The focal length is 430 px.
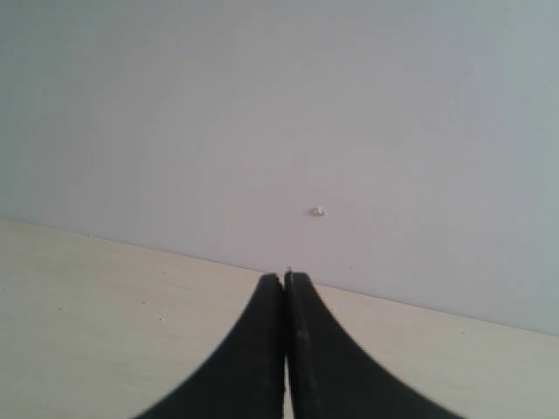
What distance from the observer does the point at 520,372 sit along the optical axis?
0.600 m

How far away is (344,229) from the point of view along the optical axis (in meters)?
0.659

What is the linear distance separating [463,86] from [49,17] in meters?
0.549

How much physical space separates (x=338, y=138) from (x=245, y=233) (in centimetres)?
20.3

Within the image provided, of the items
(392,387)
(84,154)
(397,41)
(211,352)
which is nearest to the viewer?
(392,387)

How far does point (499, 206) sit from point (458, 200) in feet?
0.199

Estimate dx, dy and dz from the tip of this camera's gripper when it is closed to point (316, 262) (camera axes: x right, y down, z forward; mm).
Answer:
(60, 82, 560)

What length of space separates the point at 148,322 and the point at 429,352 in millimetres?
372

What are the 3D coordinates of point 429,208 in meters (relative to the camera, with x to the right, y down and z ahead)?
(0.227, 0.027, 0.646)

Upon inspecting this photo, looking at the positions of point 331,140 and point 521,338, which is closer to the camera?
point 331,140

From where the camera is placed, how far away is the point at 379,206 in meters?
0.645

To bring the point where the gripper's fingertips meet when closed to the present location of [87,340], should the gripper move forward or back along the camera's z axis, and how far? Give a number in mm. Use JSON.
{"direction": "forward", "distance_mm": 327}

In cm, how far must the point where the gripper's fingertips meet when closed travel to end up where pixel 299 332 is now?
3.5

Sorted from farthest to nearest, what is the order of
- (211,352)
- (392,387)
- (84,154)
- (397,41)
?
(84,154) → (397,41) → (211,352) → (392,387)

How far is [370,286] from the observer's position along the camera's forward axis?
27.37 inches

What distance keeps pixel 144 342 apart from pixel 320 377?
17.44 inches

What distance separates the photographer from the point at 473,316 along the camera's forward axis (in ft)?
2.345

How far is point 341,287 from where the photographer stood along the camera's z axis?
69.8cm

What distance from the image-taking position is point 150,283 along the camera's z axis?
58.2 centimetres

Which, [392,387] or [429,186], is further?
[429,186]

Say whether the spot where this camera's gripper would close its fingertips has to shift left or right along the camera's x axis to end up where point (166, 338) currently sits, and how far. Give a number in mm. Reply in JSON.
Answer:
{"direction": "left", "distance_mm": 125}

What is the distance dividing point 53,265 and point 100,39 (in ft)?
0.987

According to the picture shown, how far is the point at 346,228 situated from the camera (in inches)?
25.93

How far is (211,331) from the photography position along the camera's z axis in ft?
1.684

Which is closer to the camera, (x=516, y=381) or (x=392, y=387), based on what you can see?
(x=392, y=387)

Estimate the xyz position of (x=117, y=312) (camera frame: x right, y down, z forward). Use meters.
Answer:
(-0.186, 0.143, 0.503)

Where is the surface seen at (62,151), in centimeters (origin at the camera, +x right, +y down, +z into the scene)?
(-30.8, -5.5, 62.0)
